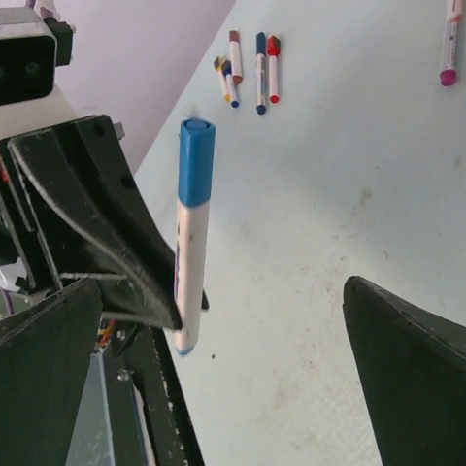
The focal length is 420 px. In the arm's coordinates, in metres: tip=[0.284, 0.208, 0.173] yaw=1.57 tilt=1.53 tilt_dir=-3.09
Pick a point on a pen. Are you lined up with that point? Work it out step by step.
Pen: at (196, 145)
Going straight down, the gripper lands at: (450, 372)
Gap right in the picture ~ 0.023 m (measured in the arm's xy plane; from this camera angle, the point appears left of the landing spot)
Gap up in the picture ~ 0.033 m
Picture right, in the arm's axes = (cos(yaw), sin(yaw)) = (cos(1.57), sin(1.57)) = (0.001, 1.000)
Picture up, in the arm's axes = (-sin(yaw), cos(yaw)) = (-1.000, 0.001)
Move = gap right * picture right + gap up * picture up = 0.023 * (0.001, 1.000) + 0.033 * (-1.000, 0.001) = (-0.033, 0.023) m
Target = tip + move = (0.284, 0.208) + (-0.033, 0.023) = (0.251, 0.231) m
Distance to move = sqrt((-0.033)**2 + 0.023**2) = 0.040 m
Lined up (within 0.02 m)? 0.040 >= 0.02, so no
